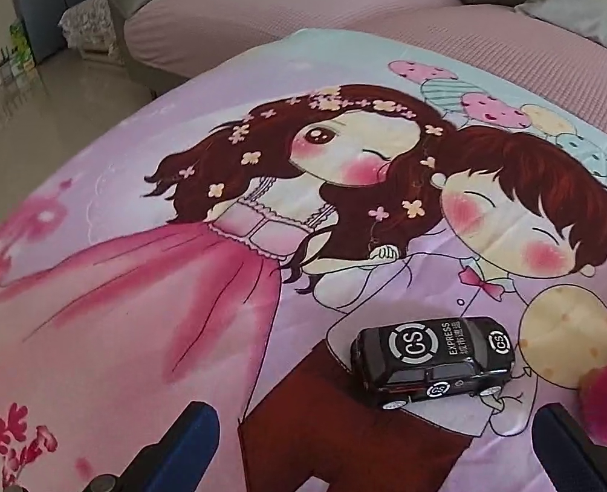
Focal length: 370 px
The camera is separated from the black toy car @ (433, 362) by thirteen centimetres.
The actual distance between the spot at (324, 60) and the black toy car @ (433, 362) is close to thirty-one centimetres.
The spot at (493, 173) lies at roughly twenty-two centimetres from the camera.
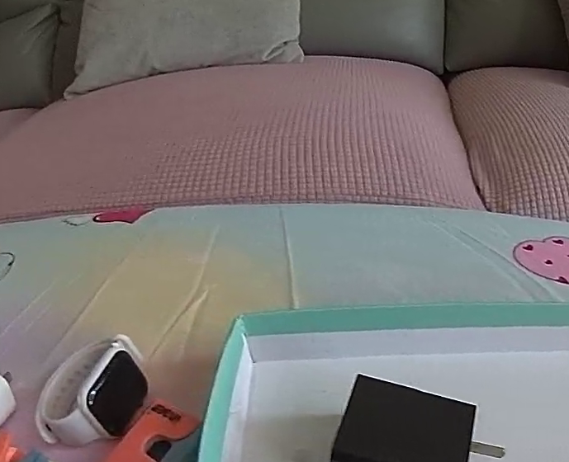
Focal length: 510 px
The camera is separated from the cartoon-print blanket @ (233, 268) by thirty-two centimetres.
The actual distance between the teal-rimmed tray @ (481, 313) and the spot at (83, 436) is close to twenty centimetres.
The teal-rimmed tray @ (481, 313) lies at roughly twenty-three centimetres from the camera.
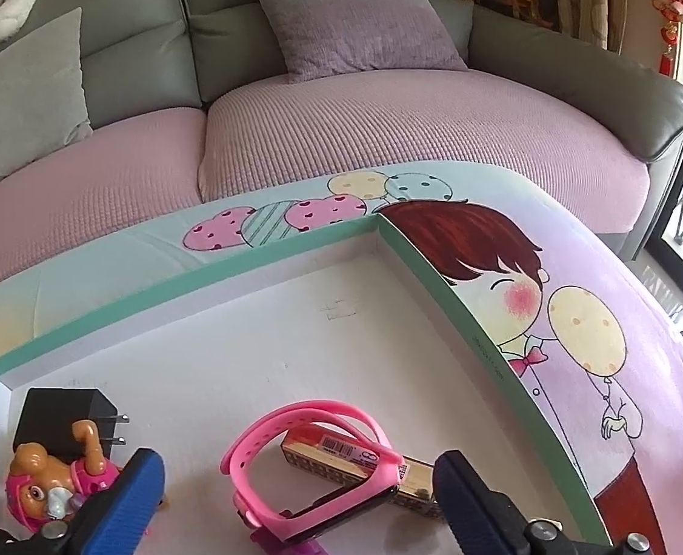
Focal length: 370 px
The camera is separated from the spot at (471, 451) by fifteen centimetres.
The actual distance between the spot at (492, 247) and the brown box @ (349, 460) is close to eighteen centimetres.
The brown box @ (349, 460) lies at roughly thirteen centimetres from the camera.
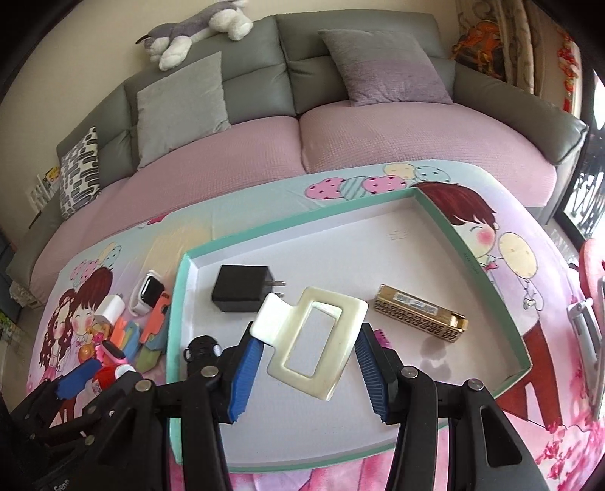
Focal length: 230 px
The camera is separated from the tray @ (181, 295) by twenty-three centimetres.
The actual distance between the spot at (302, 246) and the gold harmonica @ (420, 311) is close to fifteen centimetres.
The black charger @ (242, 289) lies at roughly twenty-one centimetres from the camera.
